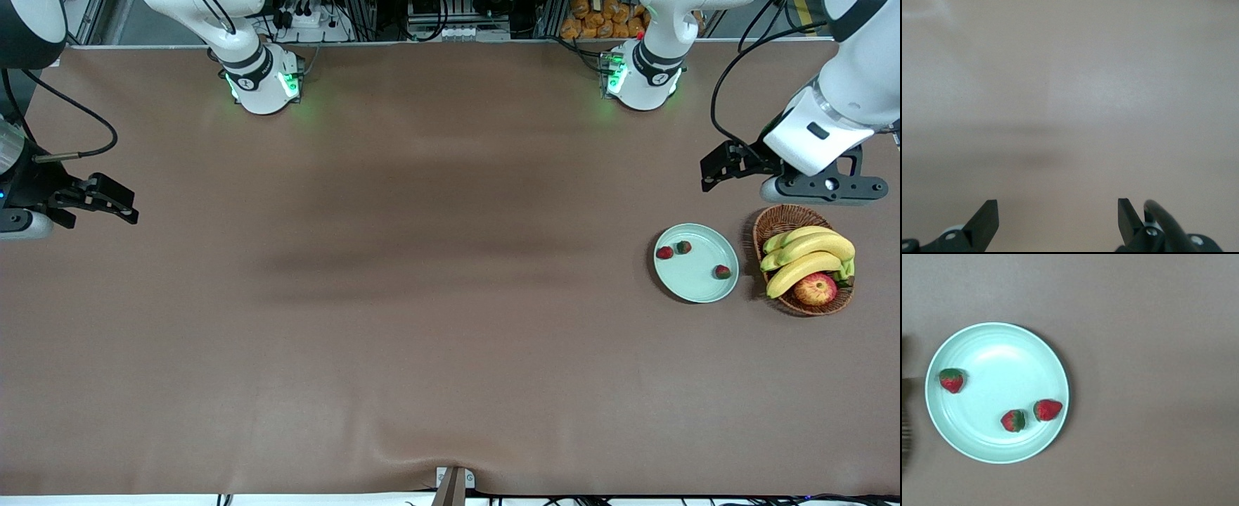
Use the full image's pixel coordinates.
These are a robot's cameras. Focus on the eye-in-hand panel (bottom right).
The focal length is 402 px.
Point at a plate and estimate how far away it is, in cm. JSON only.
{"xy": [998, 355], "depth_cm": 56.4}
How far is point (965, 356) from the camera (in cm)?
56.3
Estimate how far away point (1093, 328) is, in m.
0.561
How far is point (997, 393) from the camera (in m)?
0.574
